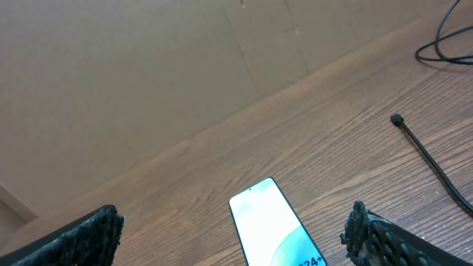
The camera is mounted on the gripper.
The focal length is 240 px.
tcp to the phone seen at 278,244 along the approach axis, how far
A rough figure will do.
about 11 centimetres

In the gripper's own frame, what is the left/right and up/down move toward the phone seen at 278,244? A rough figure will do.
right 5 centimetres, down 15 centimetres

